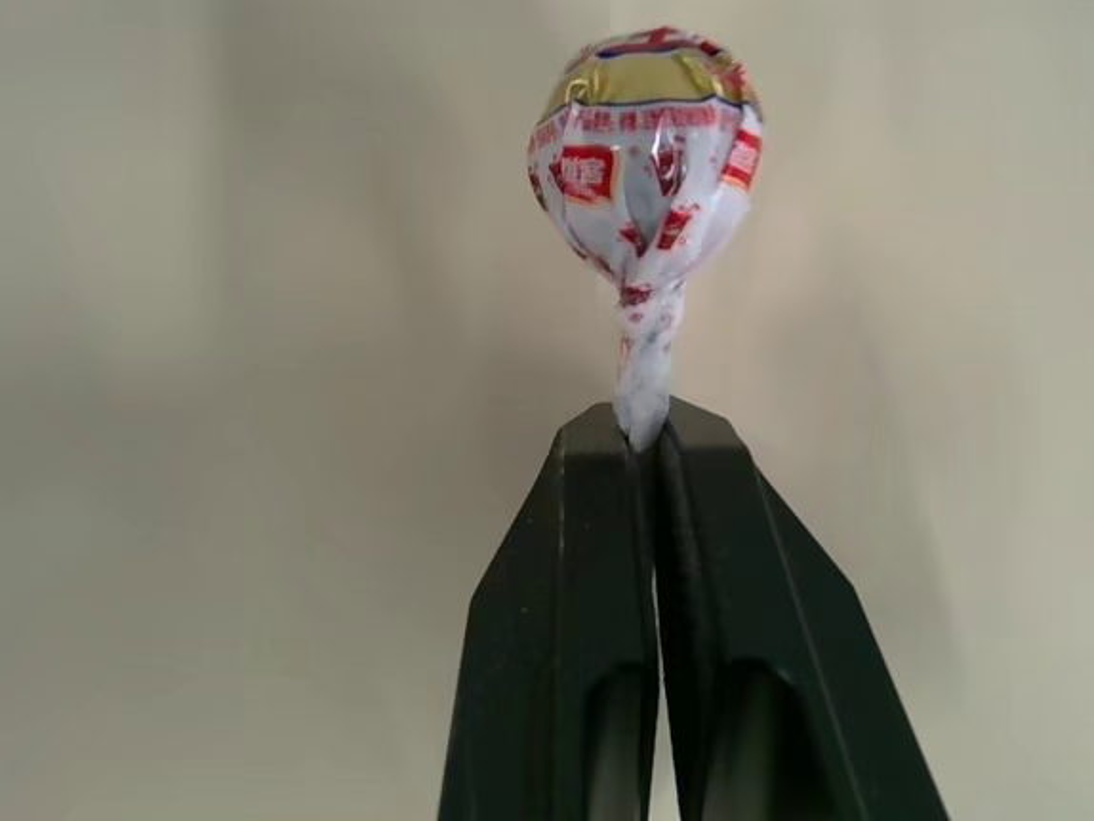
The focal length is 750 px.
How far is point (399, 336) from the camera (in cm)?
10.3
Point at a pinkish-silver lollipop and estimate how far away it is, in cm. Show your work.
Position in the image: (643, 143)
Endpoints: (531, 184), (707, 257)
Size in pixels = √((707 − 531)² + (257 − 184)²) = 191 px
Real size ≈ 2.1 cm
Depth = focal length × real size ÷ size in pixels = 750 × 2.1 ÷ 191 = 8.2 cm
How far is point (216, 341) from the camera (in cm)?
10.2
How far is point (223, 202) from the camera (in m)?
0.107
